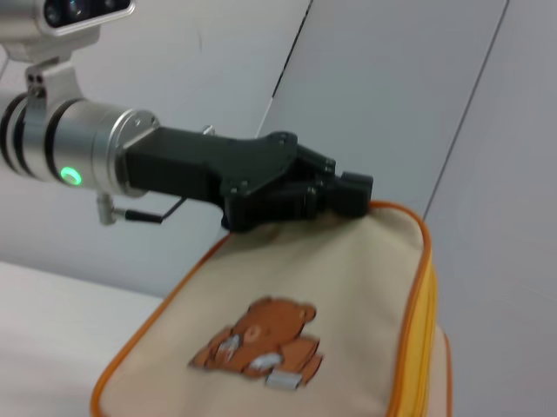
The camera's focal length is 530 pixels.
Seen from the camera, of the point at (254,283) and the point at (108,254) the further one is the point at (108,254).
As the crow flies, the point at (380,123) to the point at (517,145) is 21.0 cm.
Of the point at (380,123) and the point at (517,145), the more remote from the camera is the point at (380,123).
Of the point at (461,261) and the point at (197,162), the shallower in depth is the point at (197,162).
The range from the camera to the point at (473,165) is 66.5 cm.
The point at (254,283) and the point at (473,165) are 48.7 cm apart.
